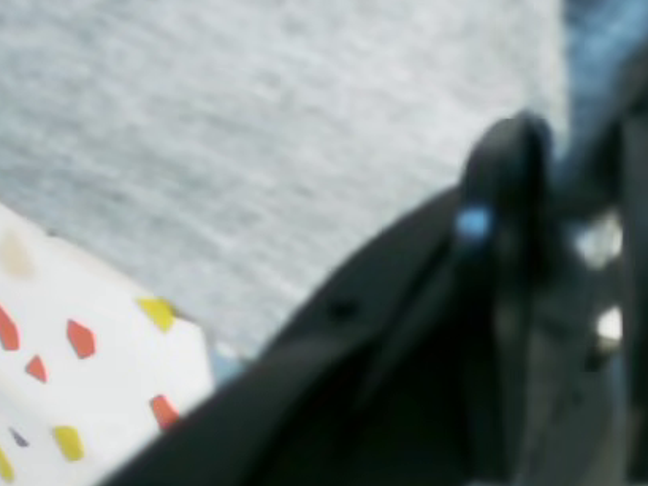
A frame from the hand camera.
Tell me which of the spot at [132, 371] and the spot at [306, 106] sits nearer to the lens. Answer in a sentence.
The spot at [306, 106] is closest.

What's the depth to the spot at [130, 255]? Tell me briefly.
Estimated at 6.4 inches.

how far behind the spot at [246, 276], depth-wise, is the spot at [5, 127]? Tell me briefly.
Something like 0.9 inches.

Determine whether the spot at [238, 124] is positioned at a distance of less than 10 inches from the camera.
Yes

how far away is the spot at [338, 182] from the camera in this shot
Tell me briefly.
5.2 inches.

